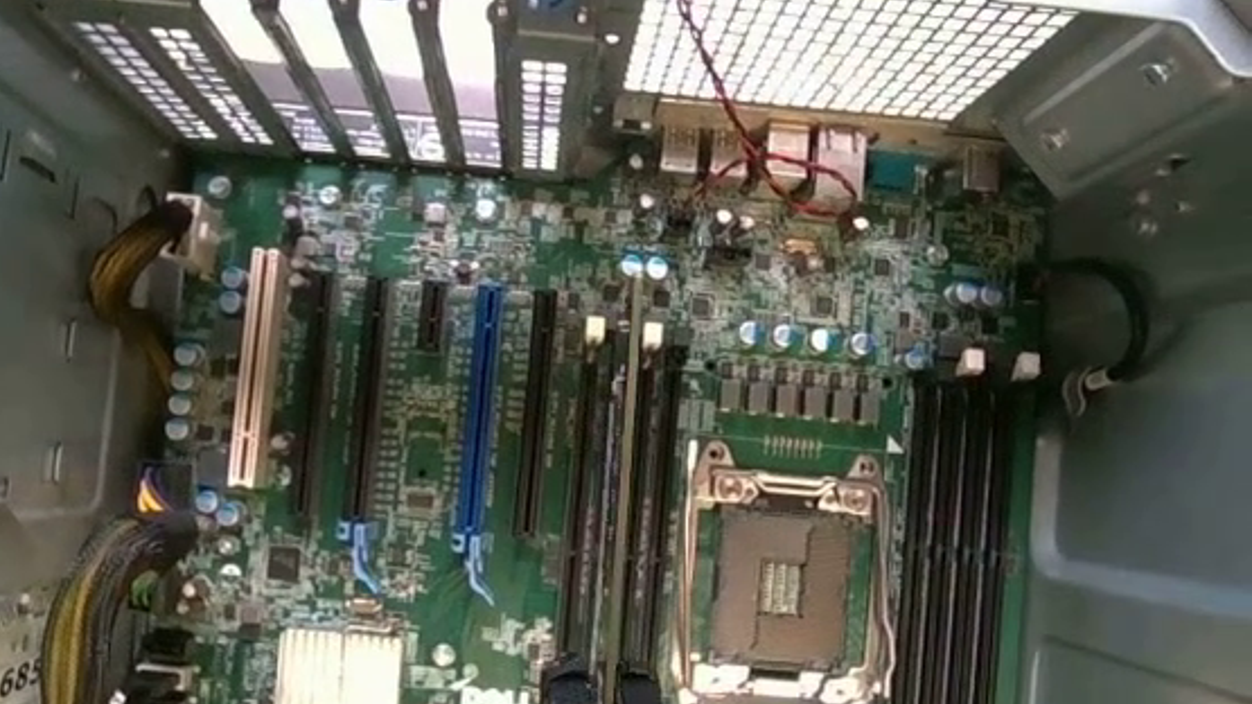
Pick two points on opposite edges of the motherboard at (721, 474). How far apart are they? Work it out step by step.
Physical span ≈ 31.4 cm
Edge pixels: (156, 484), (1026, 469)
Span in the image = √((1026 − 156)² + (484 − 469)²) = 870 px
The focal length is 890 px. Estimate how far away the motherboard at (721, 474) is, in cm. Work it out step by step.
Distance from the camera = focal length × physical span / span in the image = 890 × 31.4 / 870 = 32.1 cm
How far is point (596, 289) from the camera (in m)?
0.33
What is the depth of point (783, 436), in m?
0.33
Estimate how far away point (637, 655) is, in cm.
32.3
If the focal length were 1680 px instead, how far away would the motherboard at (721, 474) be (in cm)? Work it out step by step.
Distance from the camera = focal length × physical span / span in the image = 1680 × 31.4 / 870 = 60.6 cm
